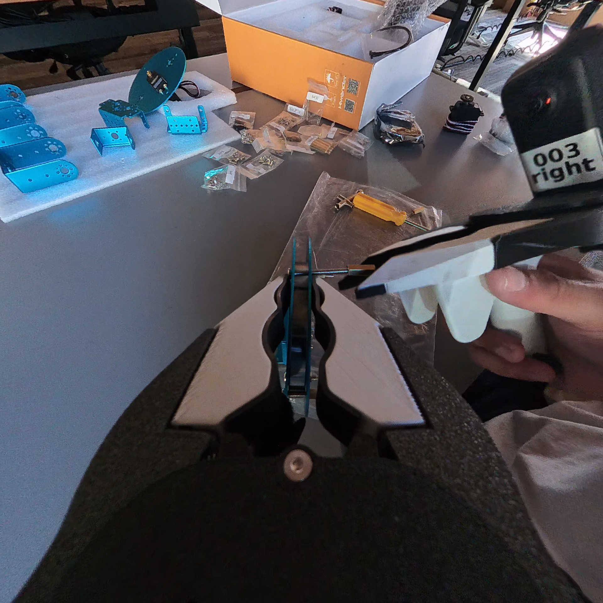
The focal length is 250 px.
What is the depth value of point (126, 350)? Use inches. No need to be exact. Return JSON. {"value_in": 9}
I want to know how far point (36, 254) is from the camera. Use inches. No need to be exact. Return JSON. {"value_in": 10}
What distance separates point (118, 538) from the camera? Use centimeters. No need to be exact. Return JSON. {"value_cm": 4}
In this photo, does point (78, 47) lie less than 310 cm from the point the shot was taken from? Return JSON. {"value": true}
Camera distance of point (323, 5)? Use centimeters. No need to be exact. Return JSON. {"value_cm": 55}
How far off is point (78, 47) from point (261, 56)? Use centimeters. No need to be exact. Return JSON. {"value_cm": 162}
